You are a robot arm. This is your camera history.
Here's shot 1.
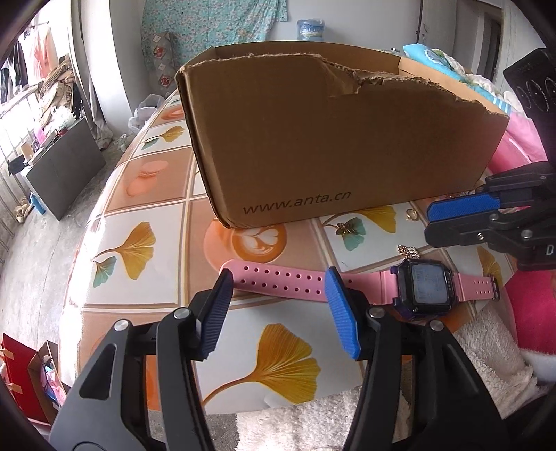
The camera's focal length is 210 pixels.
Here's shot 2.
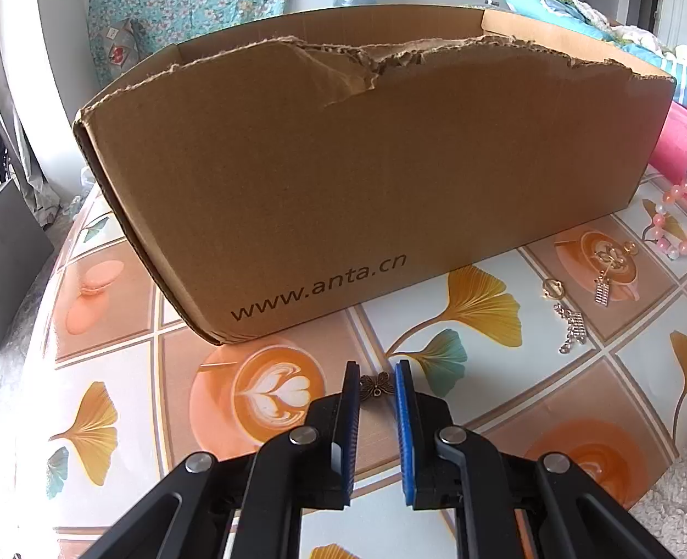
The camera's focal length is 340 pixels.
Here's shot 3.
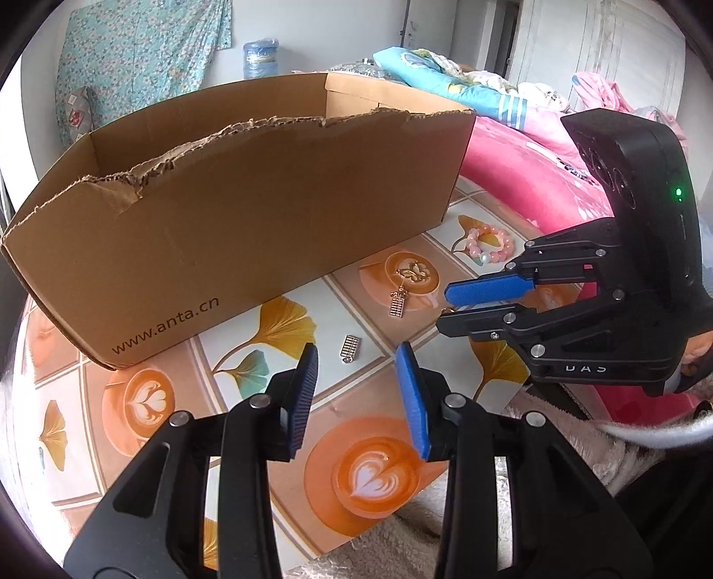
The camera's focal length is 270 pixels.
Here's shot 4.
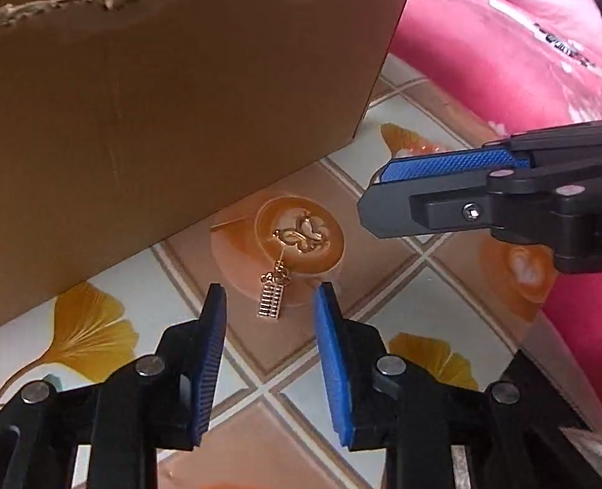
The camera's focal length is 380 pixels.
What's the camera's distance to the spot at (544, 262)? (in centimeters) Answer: 19.6 centimetres.
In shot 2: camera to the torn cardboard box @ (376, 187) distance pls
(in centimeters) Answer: 11.0 centimetres.
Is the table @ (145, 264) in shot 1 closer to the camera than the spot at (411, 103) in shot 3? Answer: Yes.
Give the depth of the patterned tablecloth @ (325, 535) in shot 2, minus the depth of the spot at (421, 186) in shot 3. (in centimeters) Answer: -9.8 centimetres.
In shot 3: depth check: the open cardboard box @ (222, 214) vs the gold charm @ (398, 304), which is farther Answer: The gold charm.
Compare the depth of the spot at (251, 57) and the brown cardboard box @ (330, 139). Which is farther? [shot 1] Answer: The brown cardboard box @ (330, 139).
